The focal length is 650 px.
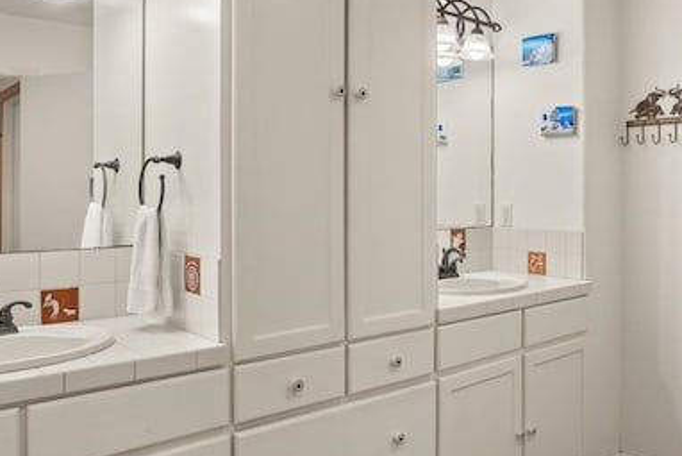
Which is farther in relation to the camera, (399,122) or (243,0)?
(399,122)

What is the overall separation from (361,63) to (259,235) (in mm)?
656

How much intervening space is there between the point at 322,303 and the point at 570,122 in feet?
5.23

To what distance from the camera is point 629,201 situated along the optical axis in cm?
307

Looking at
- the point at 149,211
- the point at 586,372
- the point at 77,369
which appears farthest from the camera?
the point at 586,372

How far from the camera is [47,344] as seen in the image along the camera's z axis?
186cm

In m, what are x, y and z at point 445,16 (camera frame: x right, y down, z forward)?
(0.49, -0.98, 2.98)

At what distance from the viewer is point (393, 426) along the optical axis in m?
2.15

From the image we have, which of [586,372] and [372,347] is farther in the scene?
[586,372]

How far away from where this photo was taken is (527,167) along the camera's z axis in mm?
3106

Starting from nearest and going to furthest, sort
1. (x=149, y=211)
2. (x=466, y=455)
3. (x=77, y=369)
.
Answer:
1. (x=77, y=369)
2. (x=149, y=211)
3. (x=466, y=455)

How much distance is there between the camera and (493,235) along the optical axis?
326cm

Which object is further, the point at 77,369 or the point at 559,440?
the point at 559,440

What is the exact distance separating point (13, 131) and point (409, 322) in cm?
138

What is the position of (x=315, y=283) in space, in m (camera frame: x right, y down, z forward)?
(-0.07, 0.16, 1.96)

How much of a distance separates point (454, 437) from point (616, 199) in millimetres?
1471

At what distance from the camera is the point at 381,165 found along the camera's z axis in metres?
2.13

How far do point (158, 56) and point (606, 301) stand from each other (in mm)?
2237

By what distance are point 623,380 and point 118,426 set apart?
2.44 m

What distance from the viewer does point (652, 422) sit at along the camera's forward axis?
9.88 ft

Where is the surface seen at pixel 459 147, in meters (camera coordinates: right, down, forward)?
(0.58, -0.39, 3.11)

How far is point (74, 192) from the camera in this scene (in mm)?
2148

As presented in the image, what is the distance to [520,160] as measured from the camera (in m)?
3.13
